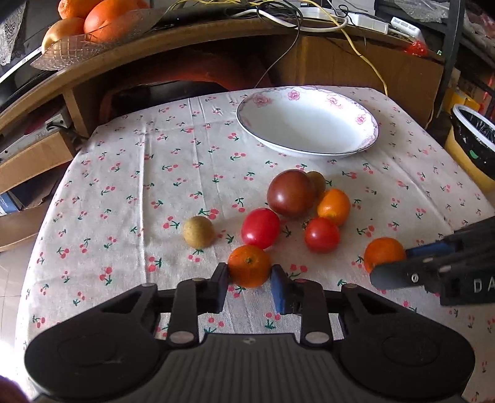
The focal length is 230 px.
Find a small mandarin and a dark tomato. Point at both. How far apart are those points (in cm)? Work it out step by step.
Small mandarin: pixel (250, 265), depth ≈ 14.9 cm
Dark tomato: pixel (290, 192), depth ≈ 18.1 cm
Difference across the image ≈ 6.1 cm
Depth difference = 18.1 - 14.9 = 3.2 cm
Total distance = √(difference across the image² + depth difference²) = √(6.1² + 3.2²) = 6.9 cm
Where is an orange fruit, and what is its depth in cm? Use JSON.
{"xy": [334, 205], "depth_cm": 18.2}
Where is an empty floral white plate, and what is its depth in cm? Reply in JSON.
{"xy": [309, 123], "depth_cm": 29.9}
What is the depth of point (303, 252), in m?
0.184
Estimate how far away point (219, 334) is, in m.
0.059
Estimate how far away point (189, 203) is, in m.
0.218
